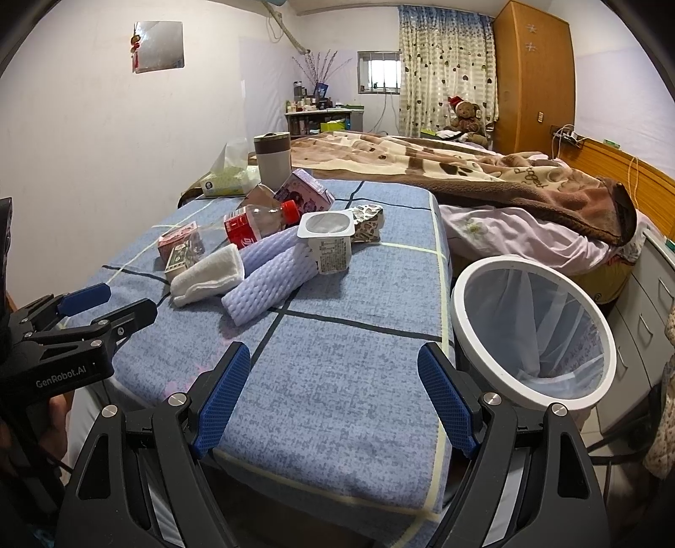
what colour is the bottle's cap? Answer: red
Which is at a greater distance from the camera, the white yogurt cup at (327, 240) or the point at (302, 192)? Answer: the point at (302, 192)
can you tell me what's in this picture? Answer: a gripper is facing a cloth-covered table with a pile of clutter on it, including an empty bottle and a plastic cup, in a bedroom with a bin beside the table.
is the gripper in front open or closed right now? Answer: it's open.
